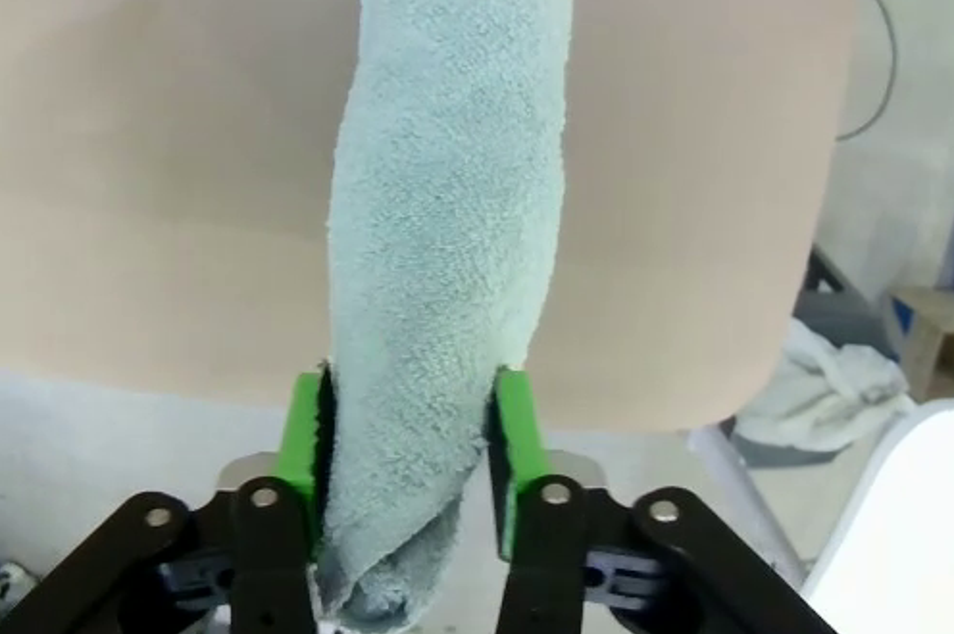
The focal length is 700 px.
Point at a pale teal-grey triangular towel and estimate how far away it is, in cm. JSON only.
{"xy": [449, 212], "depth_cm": 13.4}
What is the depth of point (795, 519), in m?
1.343
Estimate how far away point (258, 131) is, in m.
0.293
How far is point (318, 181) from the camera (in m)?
0.299
